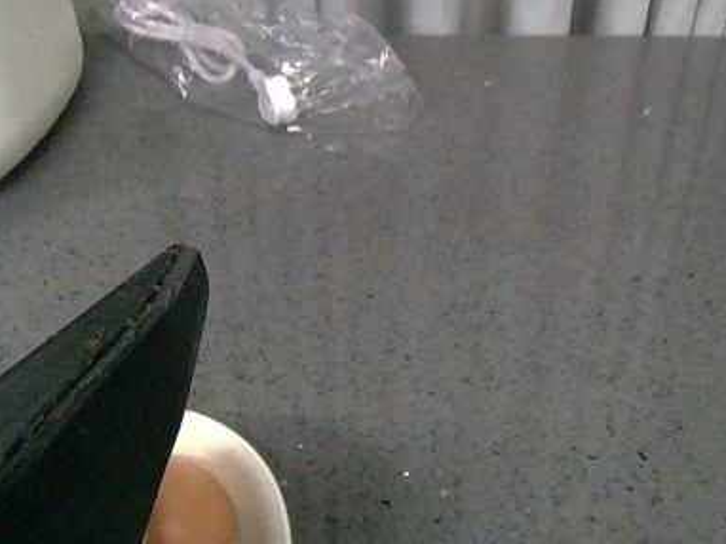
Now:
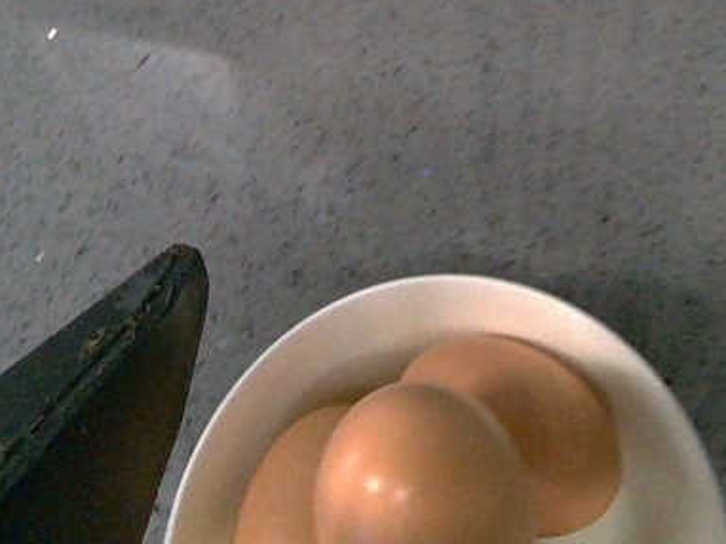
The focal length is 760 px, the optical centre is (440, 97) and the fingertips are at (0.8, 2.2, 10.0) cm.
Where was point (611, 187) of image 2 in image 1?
[246, 353]
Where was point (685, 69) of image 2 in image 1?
[306, 264]
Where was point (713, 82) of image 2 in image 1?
[326, 271]
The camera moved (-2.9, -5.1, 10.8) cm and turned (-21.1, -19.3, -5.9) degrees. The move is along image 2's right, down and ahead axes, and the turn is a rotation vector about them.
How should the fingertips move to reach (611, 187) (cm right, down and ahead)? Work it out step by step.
Match in image 1: (246, 353)
Lens distortion: small
Corrected for the turn = (246, 353) rotated by (21.1, 19.3, 5.9) degrees = (502, 52)
Shift in y = 52 − 187 = -135 px
Pixels from centre = 52 − 97 = -45 px
Depth = (focal length × move down − pixels from centre × move ahead) ÷ shift = (760 × (-5.1) − (-45) × 10.8) ÷ (-135) = (-3876 − (-486)) ÷ (-135) = -3390 ÷ (-135) = 25.1 cm
Right of the camera = (x − centre x) × depth ÷ focal length = (611 − 440) × 25.1 ÷ 760 = 5.6 cm
Down from the camera = (y − centre y) × depth ÷ focal length = (187 − 97) × 25.1 ÷ 760 = 3.0 cm
Offset = (right, down, depth) − fingertips = (5.6, 3.0, 25.1) − (0.8, 2.2, 10.0) = (4.8, 0.8, 15.1) cm
Between the fingers? no
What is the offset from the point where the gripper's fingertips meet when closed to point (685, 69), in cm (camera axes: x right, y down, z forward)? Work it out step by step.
Match in image 1: (306, 264)
Lens distortion: small
Corrected for the turn = (306, 264) rotated by (21.1, 19.3, 5.9) degrees = (565, -23)
Shift in x = 565 − 685 = -120 px
Pixels from centre = 565 − 440 = 125 px
Depth = (focal length × move right − pixels from centre × move ahead) ÷ shift = (760 × (-2.9) − 125 × 10.8) ÷ (-120) = (-2204 − 1350) ÷ (-120) = -3554 ÷ (-120) = 29.6 cm
Right of the camera = (x − centre x) × depth ÷ focal length = (685 − 440) × 29.6 ÷ 760 = 9.5 cm
Down from the camera = (y − centre y) × depth ÷ focal length = (69 − 97) × 29.6 ÷ 760 = -1.1 cm
Offset = (right, down, depth) − fingertips = (9.5, -1.1, 29.6) − (0.8, 2.2, 10.0) = (8.7, -3.3, 19.6) cm
Between the fingers? no
